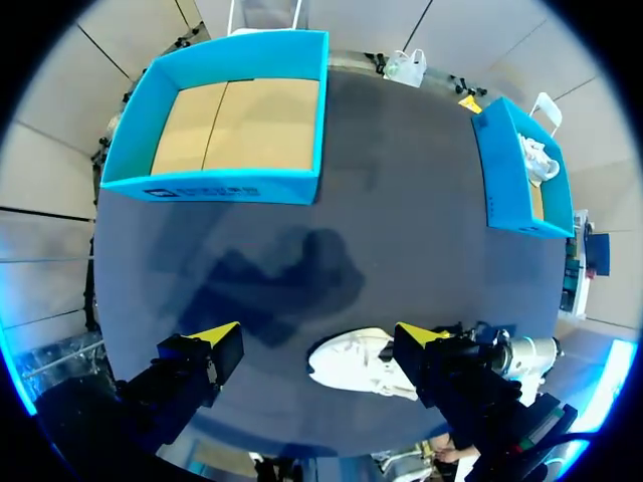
Q: Tell me which of the surface at x=480, y=268 and the surface at x=250, y=71 sits nearer to the lens.
A: The surface at x=250, y=71.
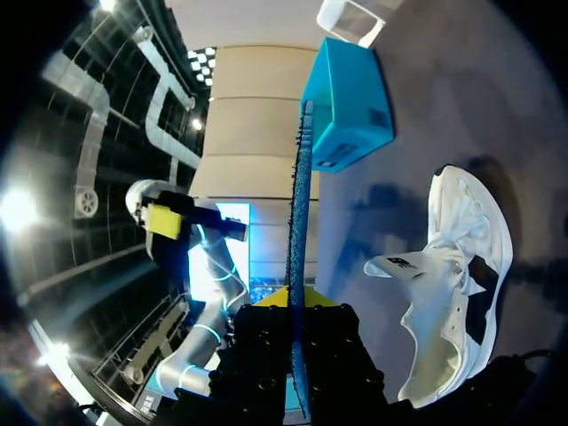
Q: Tell me which of the surface at x=193, y=74 and the surface at x=287, y=68 sits nearer to the lens.
A: The surface at x=287, y=68.
